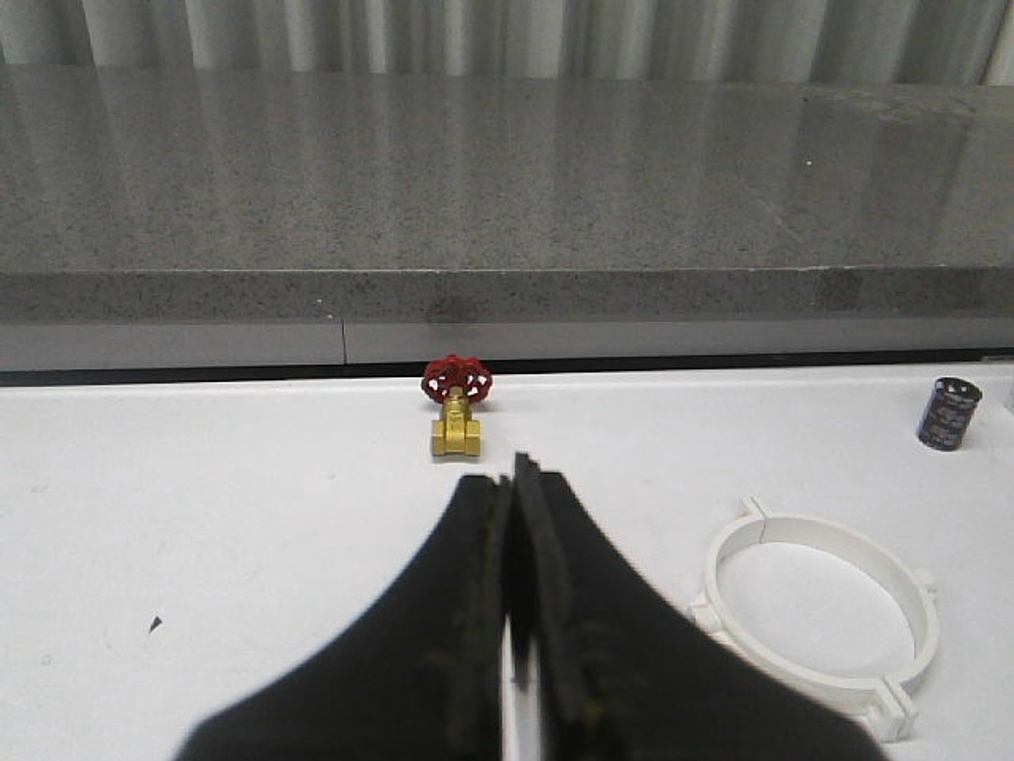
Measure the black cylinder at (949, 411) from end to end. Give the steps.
Actual size ≈ 5.4 cm
Endpoints: (936, 449), (962, 379)
Size in the image = sqrt((962 - 936)^2 + (449 - 379)^2) = 75 px
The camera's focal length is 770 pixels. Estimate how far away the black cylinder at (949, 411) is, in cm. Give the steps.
Distance from the camera = focal length * actual size / size in the image = 770 * 5.4 / 75 = 55.4 cm
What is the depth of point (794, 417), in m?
0.58
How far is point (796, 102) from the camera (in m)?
1.01
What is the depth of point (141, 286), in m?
0.55
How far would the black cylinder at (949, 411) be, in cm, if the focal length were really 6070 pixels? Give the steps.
Distance from the camera = focal length * actual size / size in the image = 6070 * 5.4 / 75 = 437.0 cm
